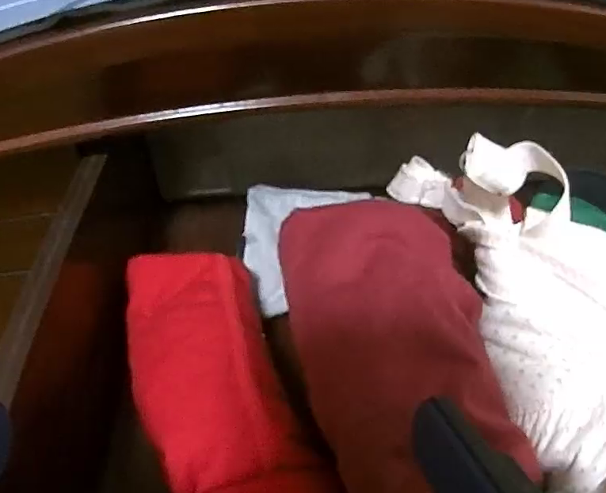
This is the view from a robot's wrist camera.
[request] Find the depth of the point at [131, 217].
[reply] The estimated depth of the point at [131, 217] from the camera is 23.3 cm.
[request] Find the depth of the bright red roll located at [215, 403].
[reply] The estimated depth of the bright red roll located at [215, 403] from the camera is 15.0 cm.
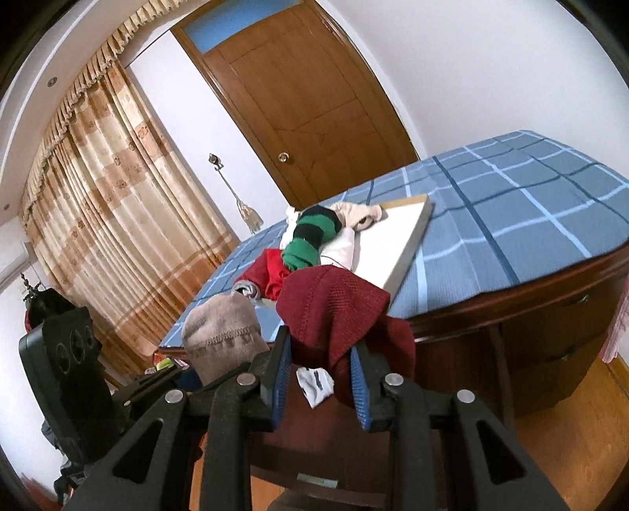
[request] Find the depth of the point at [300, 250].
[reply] The estimated depth of the point at [300, 250] from the camera is 36.4 cm.
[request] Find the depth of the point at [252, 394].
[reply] The estimated depth of the point at [252, 394] from the camera is 7.1 cm.
